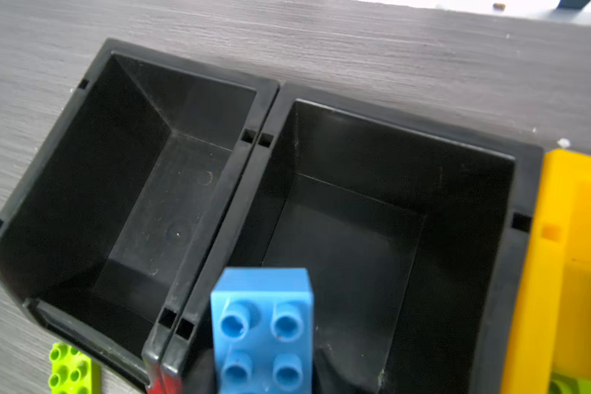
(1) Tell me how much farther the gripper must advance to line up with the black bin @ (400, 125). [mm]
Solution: 60 mm or so.
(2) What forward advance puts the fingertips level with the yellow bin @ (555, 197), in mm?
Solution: Approx. 28 mm.
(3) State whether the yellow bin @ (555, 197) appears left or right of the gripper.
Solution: Right!
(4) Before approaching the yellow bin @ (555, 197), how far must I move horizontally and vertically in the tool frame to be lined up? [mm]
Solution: Move the gripper 115 mm to the right and 51 mm up.
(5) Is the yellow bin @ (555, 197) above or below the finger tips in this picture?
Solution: In the picture, the yellow bin @ (555, 197) is above the finger tips.
